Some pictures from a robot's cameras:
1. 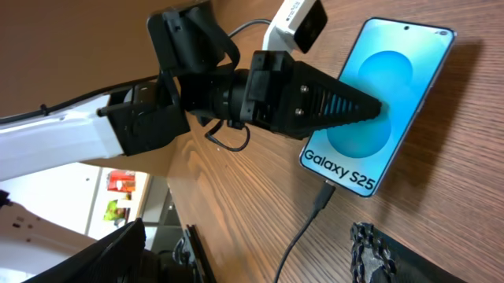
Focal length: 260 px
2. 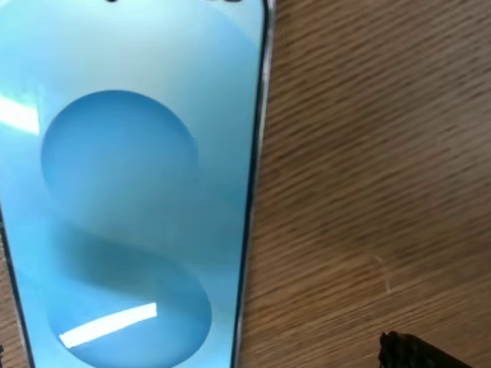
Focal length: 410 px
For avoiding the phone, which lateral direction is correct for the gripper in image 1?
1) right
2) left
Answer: 2)
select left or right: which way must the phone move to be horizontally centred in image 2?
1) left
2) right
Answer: 2)
